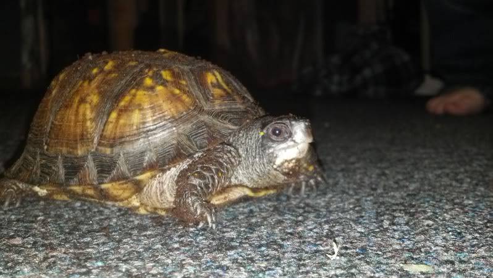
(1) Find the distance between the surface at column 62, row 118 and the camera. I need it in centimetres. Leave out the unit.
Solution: 37.2
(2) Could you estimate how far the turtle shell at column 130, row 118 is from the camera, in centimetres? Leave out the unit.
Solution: 35.4
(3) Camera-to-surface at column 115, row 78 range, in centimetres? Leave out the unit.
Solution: 36.7
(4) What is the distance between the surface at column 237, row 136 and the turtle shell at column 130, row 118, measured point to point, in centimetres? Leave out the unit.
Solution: 5.5
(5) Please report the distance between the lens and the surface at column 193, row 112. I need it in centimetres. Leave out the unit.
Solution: 35.8
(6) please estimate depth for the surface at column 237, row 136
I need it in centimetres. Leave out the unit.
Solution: 36.8
